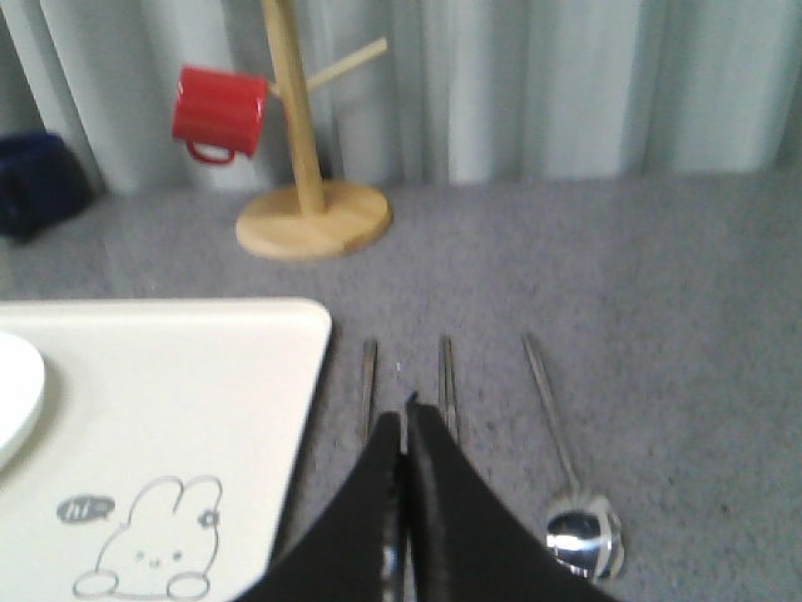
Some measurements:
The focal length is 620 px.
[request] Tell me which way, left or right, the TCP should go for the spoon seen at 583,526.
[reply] right
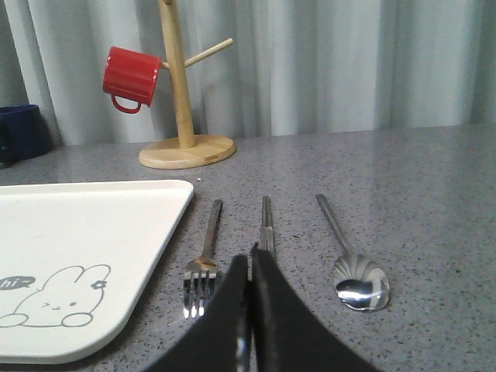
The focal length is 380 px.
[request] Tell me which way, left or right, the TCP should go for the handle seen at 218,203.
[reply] left
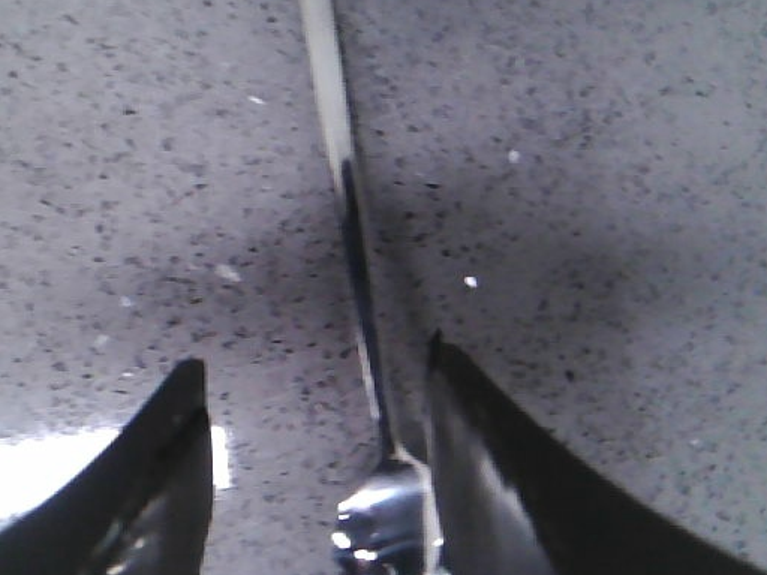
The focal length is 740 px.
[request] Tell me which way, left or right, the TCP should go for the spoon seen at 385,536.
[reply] right
